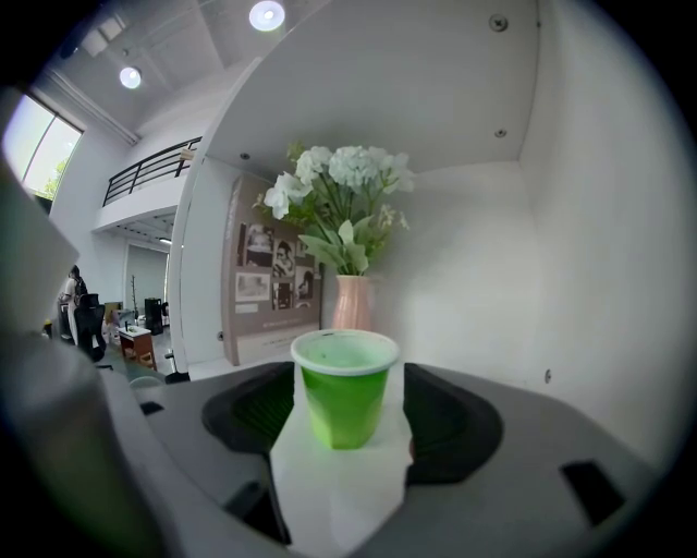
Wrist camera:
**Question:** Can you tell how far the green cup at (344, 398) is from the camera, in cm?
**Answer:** The camera is 7.9 centimetres from the green cup at (344, 398).

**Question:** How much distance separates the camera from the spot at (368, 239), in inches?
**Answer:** About 7.2 inches from the camera.

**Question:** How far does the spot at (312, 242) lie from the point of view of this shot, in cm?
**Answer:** Roughly 17.0 centimetres.

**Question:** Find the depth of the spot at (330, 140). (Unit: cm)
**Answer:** Approximately 17.3 centimetres.

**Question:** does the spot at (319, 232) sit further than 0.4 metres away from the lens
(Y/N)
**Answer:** N

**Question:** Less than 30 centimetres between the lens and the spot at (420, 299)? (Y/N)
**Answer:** Y

